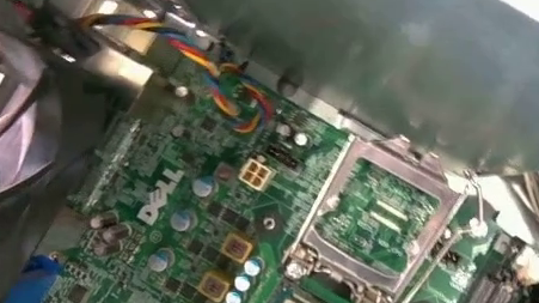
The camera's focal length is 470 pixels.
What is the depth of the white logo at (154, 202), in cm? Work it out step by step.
Actual size ≈ 2.5 cm
Edge pixels: (143, 222), (174, 171)
Size in pixels = sqrt((174 - 143)^2 + (222 - 171)^2) = 60 px
Distance = focal length * actual size / size in pixels = 470 * 2.5 / 60 = 19.6 cm
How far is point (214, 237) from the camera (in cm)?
20.2
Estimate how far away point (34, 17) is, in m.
0.11
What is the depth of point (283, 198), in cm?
20.3
